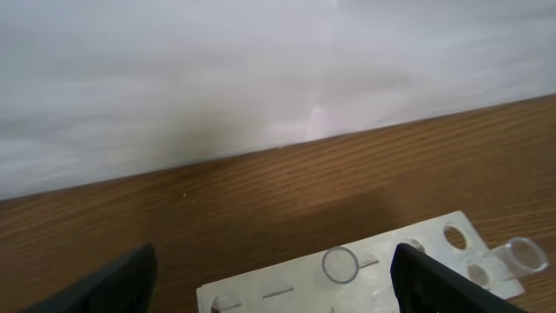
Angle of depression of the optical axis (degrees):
55
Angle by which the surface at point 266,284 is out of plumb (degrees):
90
